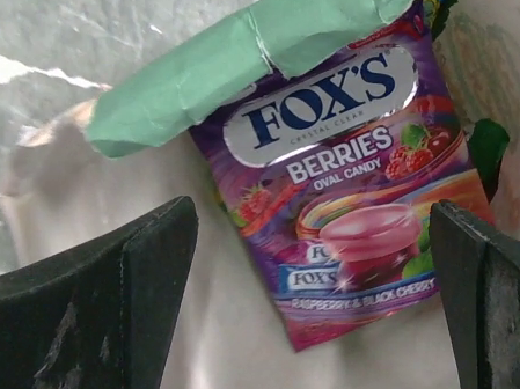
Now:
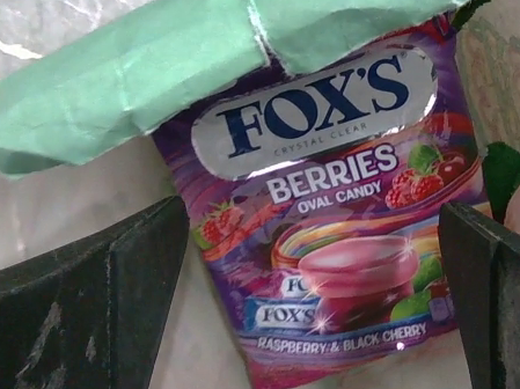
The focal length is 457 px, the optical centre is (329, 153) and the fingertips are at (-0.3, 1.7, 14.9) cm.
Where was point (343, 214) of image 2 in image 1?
[352, 187]
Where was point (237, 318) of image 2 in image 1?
[273, 284]
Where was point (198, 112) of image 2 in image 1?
[228, 115]
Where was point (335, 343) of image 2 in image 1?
[356, 299]
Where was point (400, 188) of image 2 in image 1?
[396, 162]
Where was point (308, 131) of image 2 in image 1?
[316, 121]
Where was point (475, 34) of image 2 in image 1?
[460, 27]
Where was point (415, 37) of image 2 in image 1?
[396, 37]
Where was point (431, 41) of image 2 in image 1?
[409, 38]
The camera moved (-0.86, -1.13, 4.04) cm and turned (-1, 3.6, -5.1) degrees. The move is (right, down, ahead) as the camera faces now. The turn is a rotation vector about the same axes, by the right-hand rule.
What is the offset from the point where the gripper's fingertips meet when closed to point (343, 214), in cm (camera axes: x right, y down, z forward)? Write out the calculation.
In image 1: (352, 187)
Lens distortion: small
Corrected for the turn = (352, 187) rotated by (1, -3.6, 5.1) degrees = (321, 180)
Shift in y = 180 - 214 = -34 px
Pixels from centre = 180 - 153 = 27 px
Depth = (focal length · move down - pixels from centre · move ahead) / shift = (457 · (-1.13) - 27 · 4.04) / (-34) = (-516.41 - 109.08) / (-34) = -625.49 / (-34) = 18.4 cm
Right of the camera = (x - centre x) · depth / focal length = (343 - 329) · 18.4 / 457 = 0.6 cm
Down from the camera = (y - centre y) · depth / focal length = (214 - 153) · 18.4 / 457 = 2.5 cm
Offset = (right, down, depth) - fingertips = (0.6, 2.5, 18.4) - (-0.3, 1.7, 14.9) = (0.9, 0.8, 3.5) cm
Is that point where the fingertips would close? no
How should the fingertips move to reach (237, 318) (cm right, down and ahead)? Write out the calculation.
In image 1: (273, 284)
Lens distortion: small
Corrected for the turn = (273, 284) rotated by (1, -3.6, 5.1) degrees = (233, 270)
Shift in y = 270 - 318 = -48 px
Pixels from centre = 270 - 153 = 117 px
Depth = (focal length · move down - pixels from centre · move ahead) / shift = (457 · (-1.13) - 117 · 4.04) / (-48) = (-516.41 - 472.68) / (-48) = -989.09 / (-48) = 20.6 cm
Right of the camera = (x - centre x) · depth / focal length = (237 - 329) · 20.6 / 457 = -4.1 cm
Down from the camera = (y - centre y) · depth / focal length = (318 - 153) · 20.6 / 457 = 7.4 cm
Offset = (right, down, depth) - fingertips = (-4.1, 7.4, 20.6) - (-0.3, 1.7, 14.9) = (-3.8, 5.7, 5.7) cm
Is that point where the fingertips would close? no
